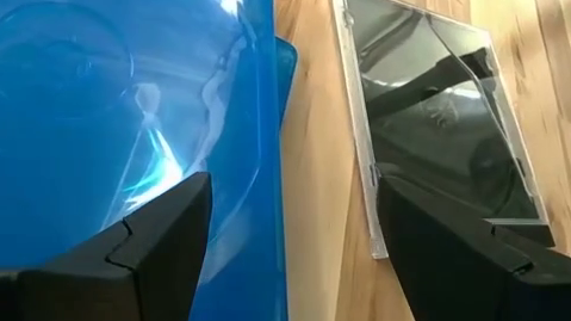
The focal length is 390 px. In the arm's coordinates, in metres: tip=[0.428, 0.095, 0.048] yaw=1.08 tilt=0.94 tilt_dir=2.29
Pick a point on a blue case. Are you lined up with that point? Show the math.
Blue case: at (80, 86)
Where the gripper would land if it went straight down: (257, 222)
Offset right in the image ≈ -0.065 m
Offset up in the image ≈ 0.035 m
Image right, in the arm's axes = (cos(yaw), sin(yaw)) = (cos(1.08), sin(1.08)) = (0.471, 0.882)
Image up, in the arm's axes = (-sin(yaw), cos(yaw)) = (-0.882, 0.471)
Move = offset right · image right + offset up · image up = -0.065 · (0.471, 0.882) + 0.035 · (-0.882, 0.471) = (-0.061, -0.041) m
Goal = tip + move = (0.428, 0.095) + (-0.061, -0.041) = (0.367, 0.054) m
Length of the move = √((-0.061)² + (-0.041)²) = 0.073 m
Lined up (within 0.02 m)? 0.073 ≥ 0.02, so no
